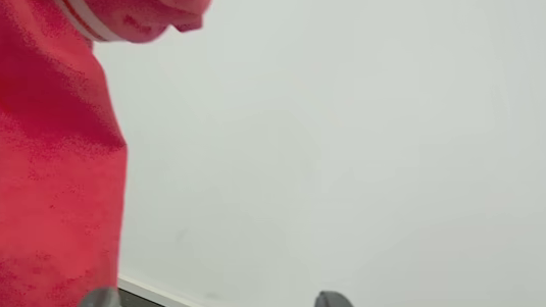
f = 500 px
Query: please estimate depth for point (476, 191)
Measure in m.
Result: About 0.666 m
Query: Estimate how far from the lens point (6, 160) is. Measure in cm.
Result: About 16.4 cm
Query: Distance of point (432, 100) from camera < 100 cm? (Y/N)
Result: Y
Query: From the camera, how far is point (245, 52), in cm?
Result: About 75.8 cm
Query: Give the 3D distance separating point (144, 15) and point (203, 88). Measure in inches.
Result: About 24.4 in
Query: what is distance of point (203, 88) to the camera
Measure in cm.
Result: About 79.6 cm
